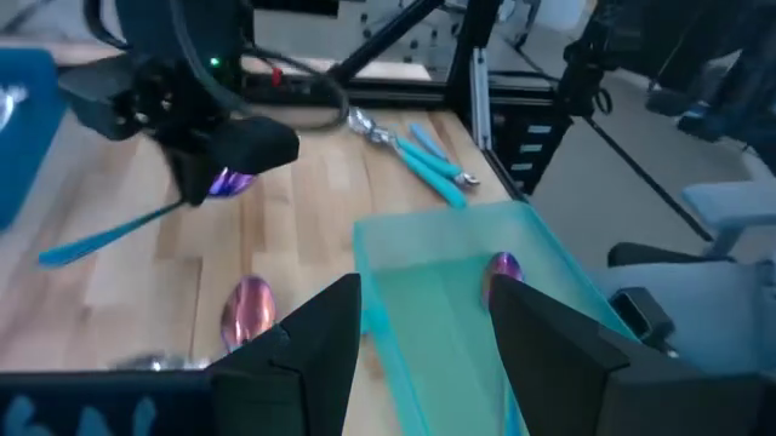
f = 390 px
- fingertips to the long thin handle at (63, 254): 37.7 cm
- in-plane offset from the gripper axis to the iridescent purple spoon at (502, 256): 9.6 cm right, then 10.6 cm down
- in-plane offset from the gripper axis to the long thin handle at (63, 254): 29.9 cm left, then 8.8 cm down
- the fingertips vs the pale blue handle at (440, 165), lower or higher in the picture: Lower
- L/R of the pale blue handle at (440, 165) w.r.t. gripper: Right
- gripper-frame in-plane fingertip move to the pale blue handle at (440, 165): 5.2 cm right, then 5.1 cm down
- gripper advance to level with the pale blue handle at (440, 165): 41.0 cm
